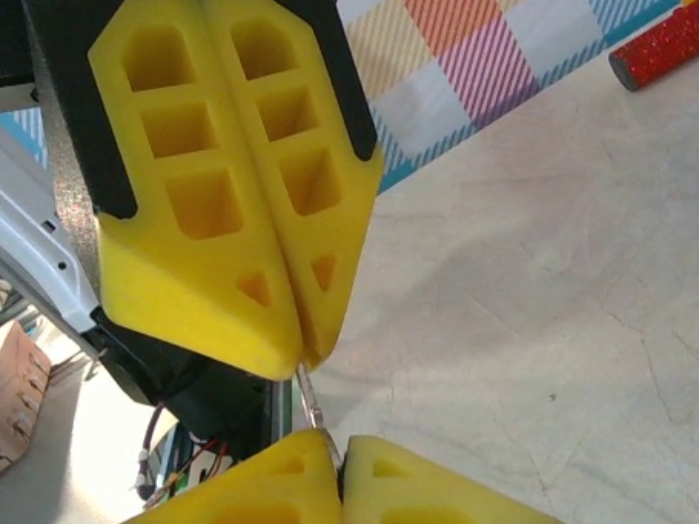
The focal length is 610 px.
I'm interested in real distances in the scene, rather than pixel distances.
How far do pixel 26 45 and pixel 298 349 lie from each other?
0.262ft

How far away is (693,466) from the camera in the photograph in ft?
0.87

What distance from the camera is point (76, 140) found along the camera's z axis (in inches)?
3.30

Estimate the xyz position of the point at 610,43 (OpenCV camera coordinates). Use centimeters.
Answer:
(30.1, -25.2, 69.4)

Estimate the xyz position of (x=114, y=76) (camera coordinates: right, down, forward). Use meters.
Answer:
(-0.035, -0.028, 0.087)

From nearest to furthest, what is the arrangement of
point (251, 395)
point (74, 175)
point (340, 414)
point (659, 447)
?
point (74, 175), point (659, 447), point (340, 414), point (251, 395)

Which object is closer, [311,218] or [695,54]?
[311,218]

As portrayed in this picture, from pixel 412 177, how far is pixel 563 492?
0.42m

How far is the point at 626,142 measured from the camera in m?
0.48

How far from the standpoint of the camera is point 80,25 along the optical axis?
0.09 m

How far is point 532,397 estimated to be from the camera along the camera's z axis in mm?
344

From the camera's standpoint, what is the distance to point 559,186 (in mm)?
484

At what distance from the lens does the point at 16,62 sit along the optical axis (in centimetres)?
11.6

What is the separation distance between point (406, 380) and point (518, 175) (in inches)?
8.84

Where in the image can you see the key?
(308, 389)

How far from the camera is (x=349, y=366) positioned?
0.46 m

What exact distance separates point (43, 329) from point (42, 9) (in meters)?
1.08

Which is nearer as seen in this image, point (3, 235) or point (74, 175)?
point (74, 175)
